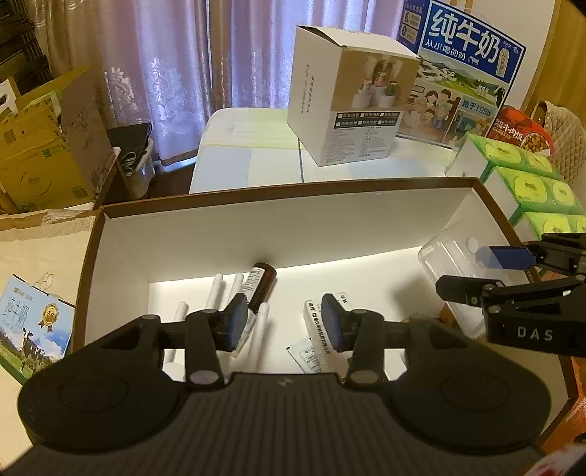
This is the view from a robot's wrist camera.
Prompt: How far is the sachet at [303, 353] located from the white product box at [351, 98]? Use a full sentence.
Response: distance from the sachet at [303, 353] to the white product box at [351, 98] is roughly 297 mm

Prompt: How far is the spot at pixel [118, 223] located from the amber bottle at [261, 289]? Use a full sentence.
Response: distance from the spot at pixel [118, 223] to the amber bottle at [261, 289] is roughly 138 mm

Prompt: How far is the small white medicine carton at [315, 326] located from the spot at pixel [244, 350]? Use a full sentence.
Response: distance from the small white medicine carton at [315, 326] to the spot at pixel [244, 350] is roughly 68 mm

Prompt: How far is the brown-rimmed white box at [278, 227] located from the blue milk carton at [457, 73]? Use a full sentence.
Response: distance from the brown-rimmed white box at [278, 227] to the blue milk carton at [457, 73] is roughly 426 mm

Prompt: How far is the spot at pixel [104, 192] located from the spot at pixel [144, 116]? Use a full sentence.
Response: distance from the spot at pixel [104, 192] to the spot at pixel [144, 116] is roughly 663 mm

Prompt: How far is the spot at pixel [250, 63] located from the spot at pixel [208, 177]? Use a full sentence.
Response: distance from the spot at pixel [250, 63] to the spot at pixel [208, 177] is roughly 1022 mm

